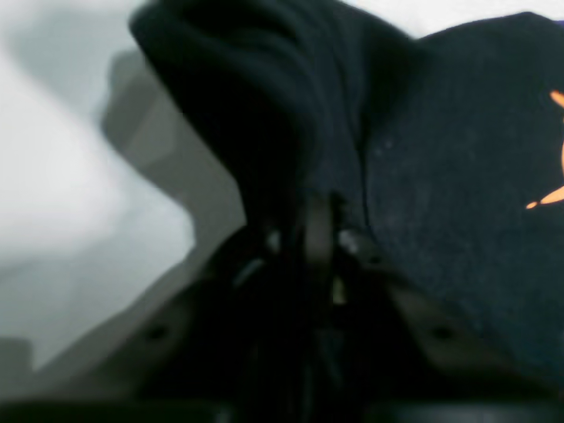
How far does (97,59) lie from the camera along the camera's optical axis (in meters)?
0.114

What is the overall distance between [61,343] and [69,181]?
5.2 cm

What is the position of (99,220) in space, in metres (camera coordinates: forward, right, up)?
(0.111, -0.061, -0.003)

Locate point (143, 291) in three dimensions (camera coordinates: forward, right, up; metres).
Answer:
(0.115, -0.048, -0.028)

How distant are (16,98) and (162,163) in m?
0.046

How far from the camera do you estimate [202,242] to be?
12.3 centimetres

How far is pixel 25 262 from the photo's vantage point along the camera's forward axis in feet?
0.338

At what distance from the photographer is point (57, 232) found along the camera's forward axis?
0.107 meters

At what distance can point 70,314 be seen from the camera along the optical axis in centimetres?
10.7

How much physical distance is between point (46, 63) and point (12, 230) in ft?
0.180

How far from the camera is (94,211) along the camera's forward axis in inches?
4.37

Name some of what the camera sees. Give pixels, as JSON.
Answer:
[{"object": "black T-shirt", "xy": [447, 175]}]

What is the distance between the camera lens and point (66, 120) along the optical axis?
110mm

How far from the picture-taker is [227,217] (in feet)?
0.415
